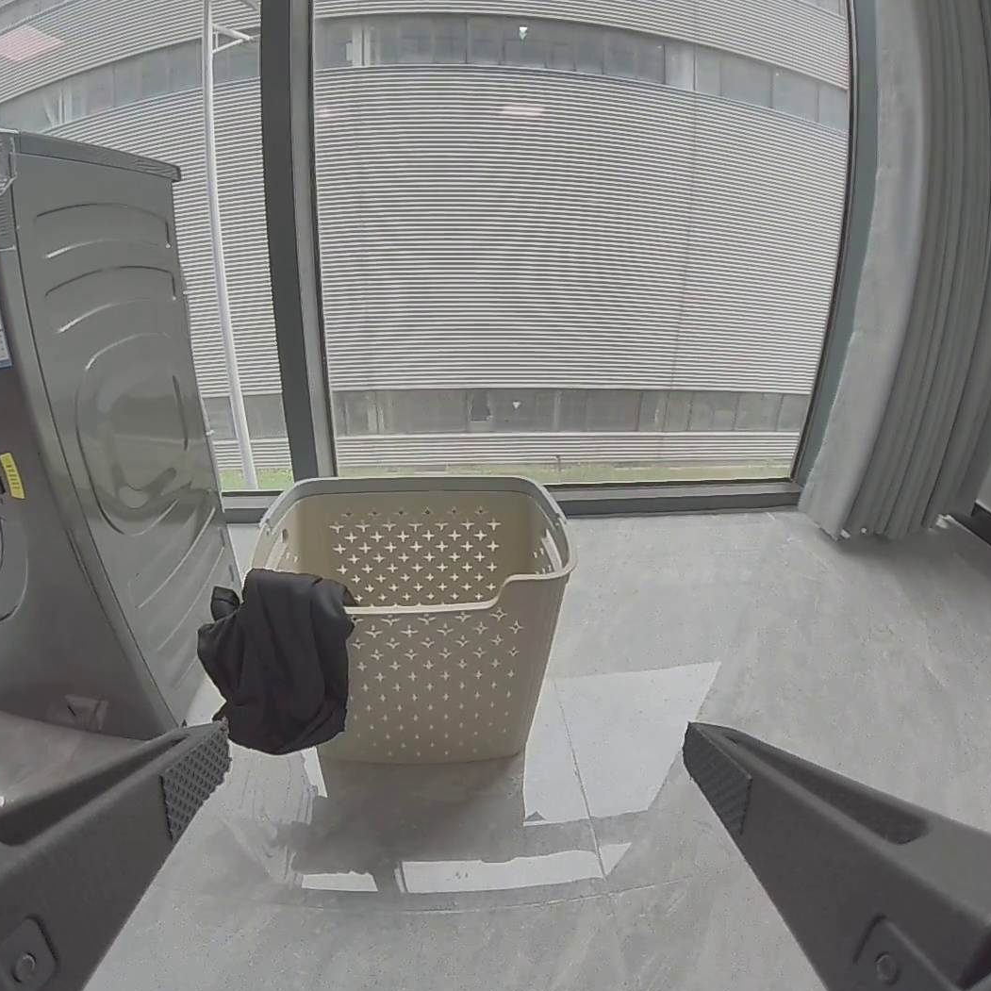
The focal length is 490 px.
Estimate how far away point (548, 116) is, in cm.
93.1
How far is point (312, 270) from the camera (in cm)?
101.2
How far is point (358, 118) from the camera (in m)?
0.916
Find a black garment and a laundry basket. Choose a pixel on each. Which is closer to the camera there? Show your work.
Black garment: at (271, 651), depth: about 47.9 cm
Laundry basket: at (454, 570), depth: about 77.1 cm
Comparison: 47.9 < 77.1
Answer: black garment
